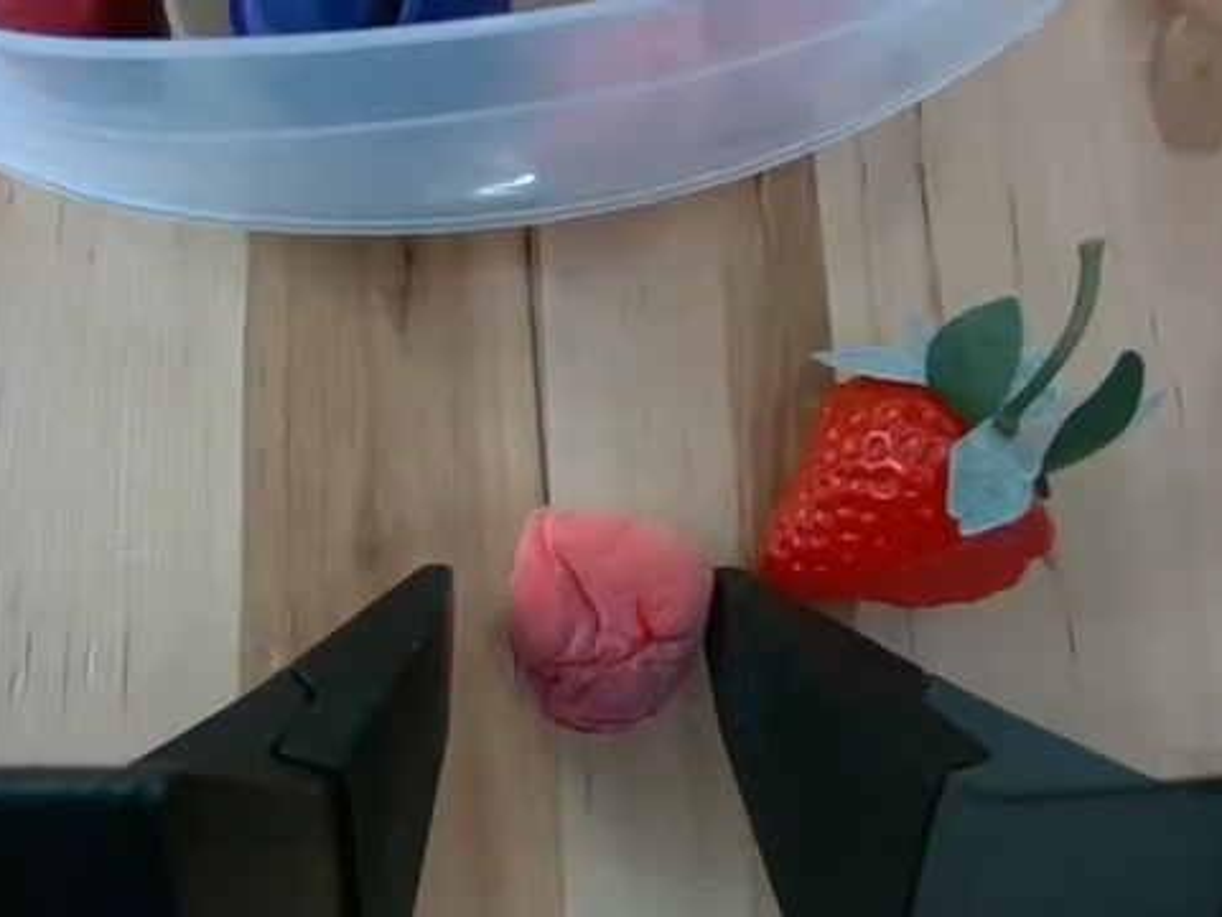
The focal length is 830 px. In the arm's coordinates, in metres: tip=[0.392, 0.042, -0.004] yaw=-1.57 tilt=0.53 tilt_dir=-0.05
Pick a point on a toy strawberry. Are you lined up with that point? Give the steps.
Toy strawberry: at (930, 457)
Going straight down, the gripper lands at: (596, 608)
Offset right in the picture ≈ 0.038 m
Offset up in the picture ≈ 0.017 m
Picture right, in the arm's axes = (cos(yaw), sin(yaw)) = (cos(-1.57), sin(-1.57)) = (0.001, -1.000)
Picture up, in the arm's axes = (-sin(yaw), cos(yaw)) = (1.000, 0.001)
Move = offset right × picture right + offset up × picture up = 0.038 × (0.001, -1.000) + 0.017 × (1.000, 0.001) = (0.017, -0.038) m
Goal = tip + move = (0.392, 0.042) + (0.017, -0.038) = (0.409, 0.004) m
Distance to move = √(0.017² + (-0.038)²) = 0.042 m
Lined up (within 0.02 m)? 0.042 ≥ 0.02, so no
